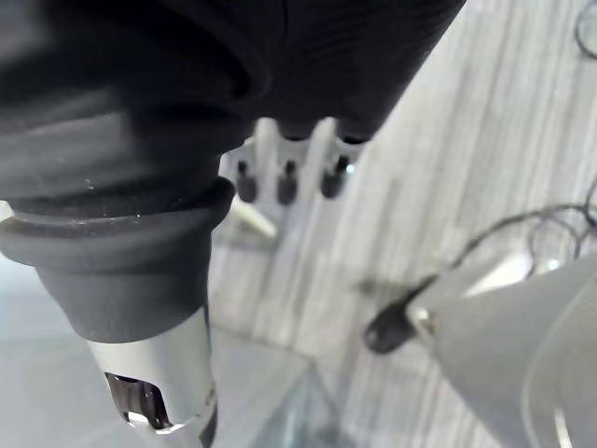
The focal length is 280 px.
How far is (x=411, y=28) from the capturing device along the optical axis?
0.063 m

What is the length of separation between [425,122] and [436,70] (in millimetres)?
118

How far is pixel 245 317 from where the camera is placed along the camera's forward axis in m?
0.663

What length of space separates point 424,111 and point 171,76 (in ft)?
2.245

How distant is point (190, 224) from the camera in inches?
2.52

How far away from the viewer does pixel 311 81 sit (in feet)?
0.217

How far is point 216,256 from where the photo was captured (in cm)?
71.2

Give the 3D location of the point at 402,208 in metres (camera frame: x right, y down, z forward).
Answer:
(0.239, -0.056, 0.599)

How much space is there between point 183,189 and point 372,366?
62.1 cm

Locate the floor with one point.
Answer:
(484, 140)

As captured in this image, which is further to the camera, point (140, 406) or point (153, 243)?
point (140, 406)

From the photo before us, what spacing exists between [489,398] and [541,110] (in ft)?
2.050

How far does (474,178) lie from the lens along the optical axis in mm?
565

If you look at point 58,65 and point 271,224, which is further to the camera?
point 271,224

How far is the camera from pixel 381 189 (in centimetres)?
61.5

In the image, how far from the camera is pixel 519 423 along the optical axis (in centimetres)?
14.8

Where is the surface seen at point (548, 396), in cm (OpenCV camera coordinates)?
(13.1, 8.2, 14.0)

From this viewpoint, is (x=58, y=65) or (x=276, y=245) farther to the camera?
(x=276, y=245)
